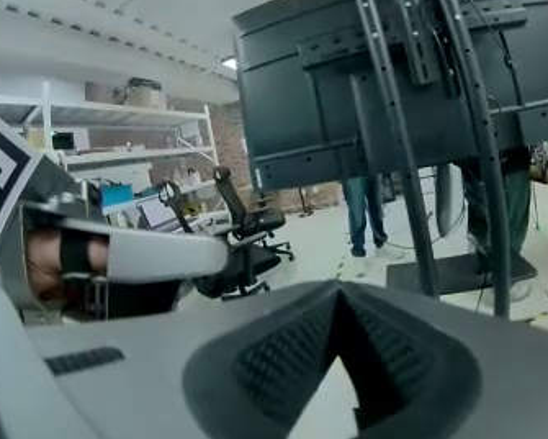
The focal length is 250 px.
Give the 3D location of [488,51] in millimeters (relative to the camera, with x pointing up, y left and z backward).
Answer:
(443, -587, -403)

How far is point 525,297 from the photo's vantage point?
99.7cm

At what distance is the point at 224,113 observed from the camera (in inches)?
179.22

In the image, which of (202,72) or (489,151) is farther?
(202,72)

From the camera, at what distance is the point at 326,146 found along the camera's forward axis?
0.709m

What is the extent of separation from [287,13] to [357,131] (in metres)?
0.491

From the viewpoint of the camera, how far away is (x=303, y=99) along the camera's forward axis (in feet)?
2.312

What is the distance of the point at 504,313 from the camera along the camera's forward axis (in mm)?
516

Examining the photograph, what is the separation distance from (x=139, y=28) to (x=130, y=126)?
113.5 cm

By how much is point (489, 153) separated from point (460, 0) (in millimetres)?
423

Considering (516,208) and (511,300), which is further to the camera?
(511,300)

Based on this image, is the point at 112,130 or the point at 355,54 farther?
the point at 112,130

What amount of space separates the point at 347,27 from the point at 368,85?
0.179 metres

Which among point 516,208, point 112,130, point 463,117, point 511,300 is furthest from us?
point 112,130

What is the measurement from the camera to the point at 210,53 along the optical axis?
3233 mm

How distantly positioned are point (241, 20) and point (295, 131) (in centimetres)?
49.6

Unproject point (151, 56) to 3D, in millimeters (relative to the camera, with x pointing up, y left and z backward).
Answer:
(1995, 1759, -2777)

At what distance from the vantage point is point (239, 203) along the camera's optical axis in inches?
109.80

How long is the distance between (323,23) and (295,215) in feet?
13.687

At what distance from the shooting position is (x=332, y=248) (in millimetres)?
2839

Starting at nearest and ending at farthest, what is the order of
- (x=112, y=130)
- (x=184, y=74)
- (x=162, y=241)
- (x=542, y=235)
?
(x=162, y=241)
(x=542, y=235)
(x=112, y=130)
(x=184, y=74)

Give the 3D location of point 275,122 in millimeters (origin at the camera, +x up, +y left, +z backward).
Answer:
(315, 4, -774)

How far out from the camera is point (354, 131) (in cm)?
65.8
